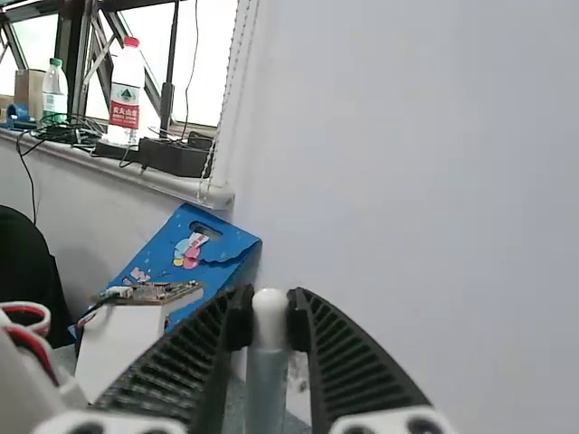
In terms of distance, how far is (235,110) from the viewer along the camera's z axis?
644 millimetres

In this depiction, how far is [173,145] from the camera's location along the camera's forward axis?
74.3 centimetres

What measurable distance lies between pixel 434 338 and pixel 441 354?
1.8cm

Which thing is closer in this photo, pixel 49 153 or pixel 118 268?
pixel 118 268

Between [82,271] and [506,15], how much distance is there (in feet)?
3.055

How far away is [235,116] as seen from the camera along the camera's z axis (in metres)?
0.644

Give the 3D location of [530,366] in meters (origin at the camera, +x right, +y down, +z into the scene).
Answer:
(0.220, 0.141, 0.387)

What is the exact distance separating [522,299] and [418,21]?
12.61 inches

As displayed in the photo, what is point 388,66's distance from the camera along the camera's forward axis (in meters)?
0.486

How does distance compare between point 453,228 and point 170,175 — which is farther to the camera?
point 170,175

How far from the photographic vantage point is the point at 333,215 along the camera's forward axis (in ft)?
1.735

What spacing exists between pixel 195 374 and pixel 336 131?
47.1 centimetres

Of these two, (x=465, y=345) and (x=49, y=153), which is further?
(x=49, y=153)

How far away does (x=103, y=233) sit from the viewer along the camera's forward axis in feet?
2.870

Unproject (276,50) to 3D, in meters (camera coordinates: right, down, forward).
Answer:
(-0.031, -0.243, 0.595)

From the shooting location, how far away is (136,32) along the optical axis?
3.481ft

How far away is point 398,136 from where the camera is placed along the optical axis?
18.72 inches
